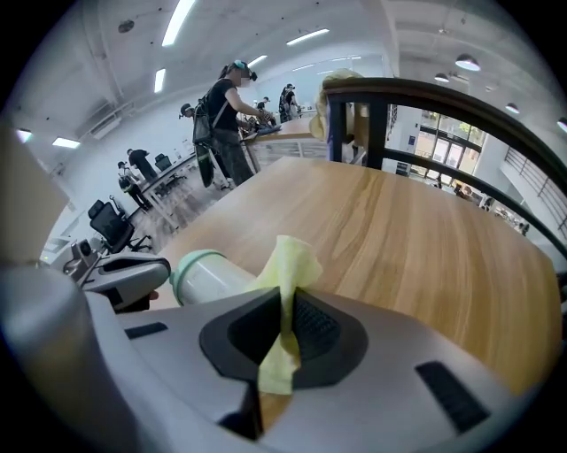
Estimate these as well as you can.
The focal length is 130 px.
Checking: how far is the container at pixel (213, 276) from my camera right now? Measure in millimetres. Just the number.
130
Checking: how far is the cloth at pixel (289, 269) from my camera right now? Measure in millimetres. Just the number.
97
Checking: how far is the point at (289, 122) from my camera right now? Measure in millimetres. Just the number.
1345
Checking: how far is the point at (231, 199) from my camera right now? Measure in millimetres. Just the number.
371
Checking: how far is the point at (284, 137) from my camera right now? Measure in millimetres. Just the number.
921
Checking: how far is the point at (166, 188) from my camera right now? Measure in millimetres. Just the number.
3134
